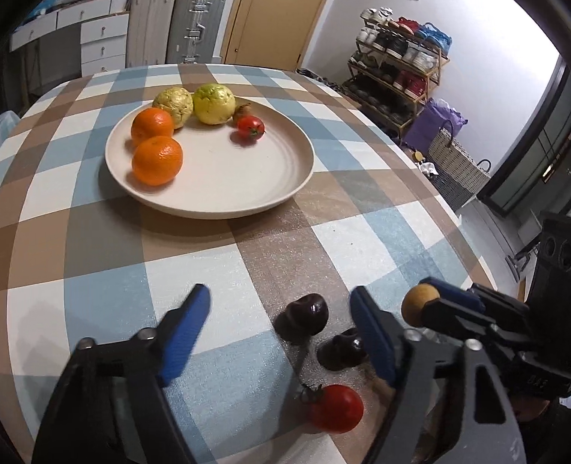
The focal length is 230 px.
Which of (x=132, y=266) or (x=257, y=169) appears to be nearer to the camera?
(x=132, y=266)

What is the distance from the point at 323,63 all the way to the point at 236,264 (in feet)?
9.685

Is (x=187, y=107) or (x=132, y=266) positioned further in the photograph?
(x=187, y=107)

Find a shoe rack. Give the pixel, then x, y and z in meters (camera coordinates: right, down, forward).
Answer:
(394, 66), at (0.905, -1.340, 1.373)

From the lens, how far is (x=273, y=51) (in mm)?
2147

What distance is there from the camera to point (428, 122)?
1.246m

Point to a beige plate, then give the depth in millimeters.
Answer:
[277,171], 249 millimeters

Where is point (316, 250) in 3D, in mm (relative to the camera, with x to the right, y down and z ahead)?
(28, 17, 209)

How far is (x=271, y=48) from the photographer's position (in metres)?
2.102

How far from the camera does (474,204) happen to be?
1.887 m

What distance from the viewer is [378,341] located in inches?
2.95

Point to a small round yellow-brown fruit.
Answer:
[420,305]

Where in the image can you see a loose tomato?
(336, 408)

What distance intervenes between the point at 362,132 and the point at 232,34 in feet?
8.117

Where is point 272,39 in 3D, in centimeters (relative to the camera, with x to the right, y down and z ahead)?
(-13.9, -223.4, 198.5)

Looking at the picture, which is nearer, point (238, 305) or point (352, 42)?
point (238, 305)

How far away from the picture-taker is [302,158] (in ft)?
0.843

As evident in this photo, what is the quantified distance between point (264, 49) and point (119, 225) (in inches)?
112.82

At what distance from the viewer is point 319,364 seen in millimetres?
147

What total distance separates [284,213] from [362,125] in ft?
1.188

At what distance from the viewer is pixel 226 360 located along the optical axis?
0.131 meters
